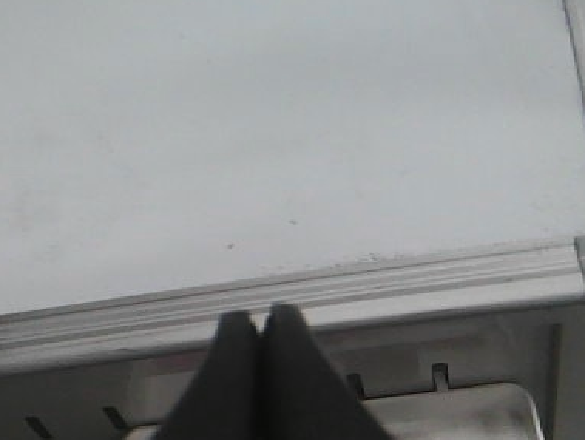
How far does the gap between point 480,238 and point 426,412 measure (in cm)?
16.8

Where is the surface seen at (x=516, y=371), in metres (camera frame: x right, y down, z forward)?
(0.103, 0.069, 0.362)

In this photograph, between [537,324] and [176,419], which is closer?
[176,419]

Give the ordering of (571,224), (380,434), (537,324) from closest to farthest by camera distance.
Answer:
(380,434), (571,224), (537,324)

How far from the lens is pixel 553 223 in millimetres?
241

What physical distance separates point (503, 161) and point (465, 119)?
0.71 inches

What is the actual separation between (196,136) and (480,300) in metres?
0.106

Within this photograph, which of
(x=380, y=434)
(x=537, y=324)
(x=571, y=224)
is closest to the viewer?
(x=380, y=434)

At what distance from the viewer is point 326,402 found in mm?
87

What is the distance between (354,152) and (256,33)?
5.2cm

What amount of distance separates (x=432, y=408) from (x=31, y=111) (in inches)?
9.48

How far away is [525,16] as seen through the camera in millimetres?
243

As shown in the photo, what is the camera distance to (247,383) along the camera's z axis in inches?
3.60

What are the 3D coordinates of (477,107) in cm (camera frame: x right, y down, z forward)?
(6.0, -3.7, 24.5)

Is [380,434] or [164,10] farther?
[164,10]

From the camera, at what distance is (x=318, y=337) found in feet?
0.825

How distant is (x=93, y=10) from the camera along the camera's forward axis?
257mm

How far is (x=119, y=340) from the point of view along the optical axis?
0.252m

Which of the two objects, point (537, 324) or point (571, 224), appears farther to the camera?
point (537, 324)

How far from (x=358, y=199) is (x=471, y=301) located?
0.047m

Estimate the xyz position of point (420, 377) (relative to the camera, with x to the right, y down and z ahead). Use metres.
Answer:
(0.060, 0.074, 0.368)

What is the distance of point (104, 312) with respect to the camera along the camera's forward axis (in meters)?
0.254

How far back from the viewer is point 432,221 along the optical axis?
24.6 centimetres
